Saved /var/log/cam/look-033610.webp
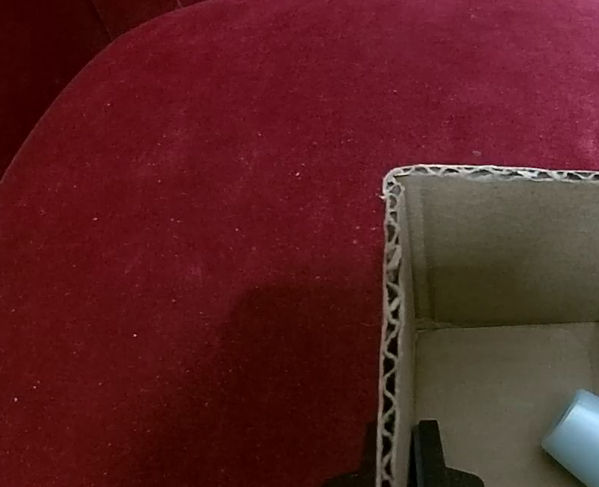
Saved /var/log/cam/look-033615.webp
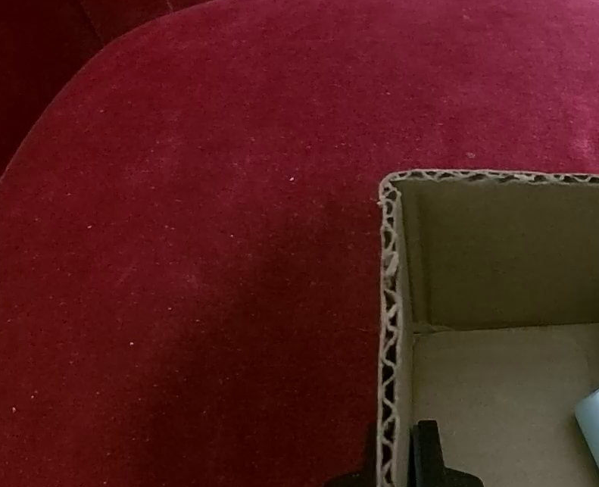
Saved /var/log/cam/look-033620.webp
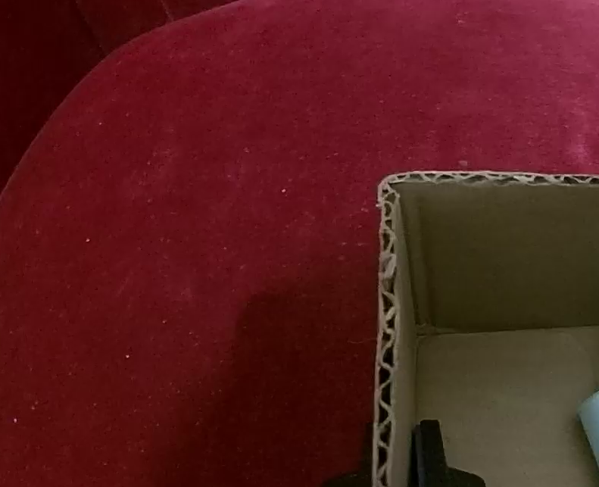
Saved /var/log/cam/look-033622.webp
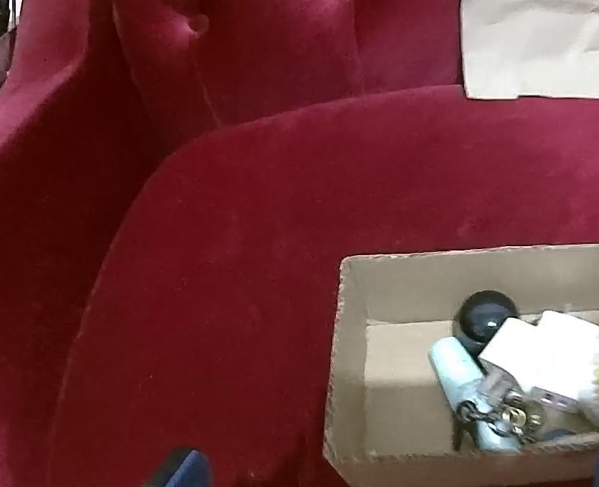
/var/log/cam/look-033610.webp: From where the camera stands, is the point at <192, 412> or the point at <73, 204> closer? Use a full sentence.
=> Between the point at <73, 204> and the point at <192, 412>, the nearer to the camera turns out to be the point at <192, 412>.
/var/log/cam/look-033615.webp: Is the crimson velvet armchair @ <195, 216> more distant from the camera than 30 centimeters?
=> No
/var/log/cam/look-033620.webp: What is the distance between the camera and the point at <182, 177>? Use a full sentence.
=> By my estimate, the point at <182, 177> is 22.0 centimeters from the camera.
